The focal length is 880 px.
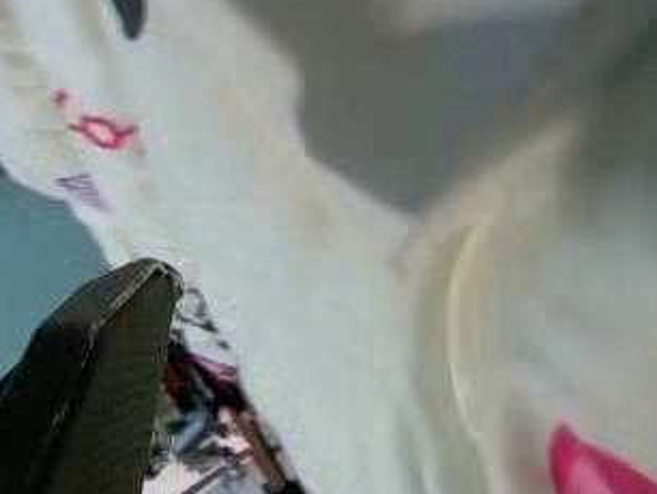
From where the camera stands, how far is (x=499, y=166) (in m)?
0.086

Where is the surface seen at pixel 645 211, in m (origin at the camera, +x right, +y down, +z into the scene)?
(0.028, -0.003, 0.075)

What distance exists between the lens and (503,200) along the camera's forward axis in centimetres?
8.9

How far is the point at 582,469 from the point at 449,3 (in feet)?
0.161

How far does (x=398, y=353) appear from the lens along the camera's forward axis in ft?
0.420

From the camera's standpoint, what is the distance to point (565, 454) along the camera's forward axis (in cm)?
9.2

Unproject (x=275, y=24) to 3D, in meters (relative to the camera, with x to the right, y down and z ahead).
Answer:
(-0.006, -0.025, 0.098)

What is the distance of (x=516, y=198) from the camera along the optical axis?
87 millimetres

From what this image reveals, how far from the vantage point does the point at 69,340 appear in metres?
0.086

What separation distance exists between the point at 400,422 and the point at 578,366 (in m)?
0.059

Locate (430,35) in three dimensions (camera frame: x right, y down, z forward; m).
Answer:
(0.010, -0.021, 0.086)

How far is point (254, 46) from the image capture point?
0.102m

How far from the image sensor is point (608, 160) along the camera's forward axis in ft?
0.251

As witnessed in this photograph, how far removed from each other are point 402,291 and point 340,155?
0.026 m

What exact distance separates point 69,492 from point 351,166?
0.045 metres

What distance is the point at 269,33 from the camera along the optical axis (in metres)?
0.099
